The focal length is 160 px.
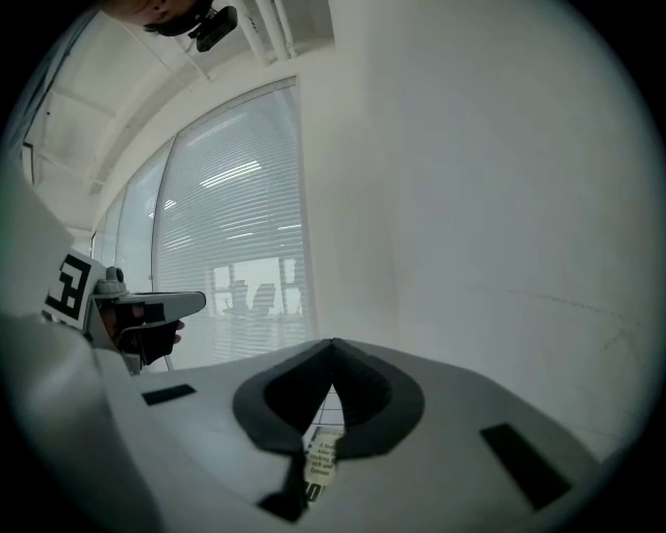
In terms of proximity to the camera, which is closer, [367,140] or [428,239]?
[428,239]

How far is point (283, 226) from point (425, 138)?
1.627ft

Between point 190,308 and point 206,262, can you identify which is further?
point 206,262

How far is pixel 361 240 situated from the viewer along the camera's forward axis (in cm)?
51.3

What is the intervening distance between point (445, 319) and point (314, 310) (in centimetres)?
39.3

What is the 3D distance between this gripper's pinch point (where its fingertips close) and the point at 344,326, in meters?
0.44

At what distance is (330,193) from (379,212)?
0.611 feet

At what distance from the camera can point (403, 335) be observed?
1.557 ft

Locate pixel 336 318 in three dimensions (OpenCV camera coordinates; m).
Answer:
(0.012, 0.182, 0.514)

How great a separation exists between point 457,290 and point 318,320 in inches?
16.58

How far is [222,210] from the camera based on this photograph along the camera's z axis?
591mm

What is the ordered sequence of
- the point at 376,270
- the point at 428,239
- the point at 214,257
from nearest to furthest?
the point at 428,239 < the point at 376,270 < the point at 214,257

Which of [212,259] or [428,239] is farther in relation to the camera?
[212,259]

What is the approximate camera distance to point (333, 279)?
0.52m

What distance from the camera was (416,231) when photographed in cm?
33.8

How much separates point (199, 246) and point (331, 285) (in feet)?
2.11

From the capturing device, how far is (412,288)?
1.273 feet

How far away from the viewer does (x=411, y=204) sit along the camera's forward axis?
1.114 feet

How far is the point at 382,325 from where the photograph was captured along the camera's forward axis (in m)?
0.50

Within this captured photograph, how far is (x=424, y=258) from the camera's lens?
32.1cm

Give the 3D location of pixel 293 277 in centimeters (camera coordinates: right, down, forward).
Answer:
(-13.8, 4.7, 54.3)

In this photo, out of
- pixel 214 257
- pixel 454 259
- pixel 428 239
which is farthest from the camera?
pixel 214 257

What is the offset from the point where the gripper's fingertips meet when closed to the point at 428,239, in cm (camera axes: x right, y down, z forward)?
(20.4, -10.3, 18.9)

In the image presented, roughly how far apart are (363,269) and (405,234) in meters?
0.17

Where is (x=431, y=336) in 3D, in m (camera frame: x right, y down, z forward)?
(0.223, 0.165, 0.305)

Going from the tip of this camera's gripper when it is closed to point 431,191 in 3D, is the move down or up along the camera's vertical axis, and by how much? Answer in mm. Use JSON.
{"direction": "up", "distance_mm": 193}

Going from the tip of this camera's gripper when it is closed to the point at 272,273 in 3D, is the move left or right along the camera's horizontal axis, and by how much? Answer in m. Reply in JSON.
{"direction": "left", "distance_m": 0.216}
